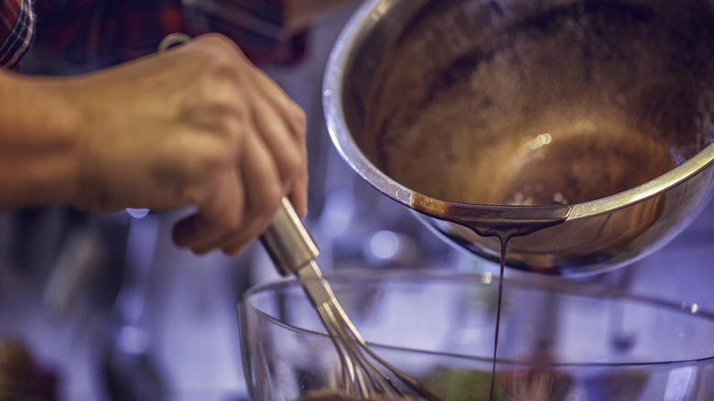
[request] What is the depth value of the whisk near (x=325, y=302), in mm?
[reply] Roughly 511 mm from the viewpoint.
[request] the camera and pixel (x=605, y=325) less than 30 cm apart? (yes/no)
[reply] no
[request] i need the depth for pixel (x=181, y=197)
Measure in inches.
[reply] I'd estimate 15.6 in.
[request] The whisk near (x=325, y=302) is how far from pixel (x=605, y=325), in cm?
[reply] It comes to 17.2 cm.
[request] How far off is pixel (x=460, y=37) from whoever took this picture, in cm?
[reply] Maybe 59.1 cm.
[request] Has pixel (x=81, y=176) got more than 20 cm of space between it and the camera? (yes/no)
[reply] yes
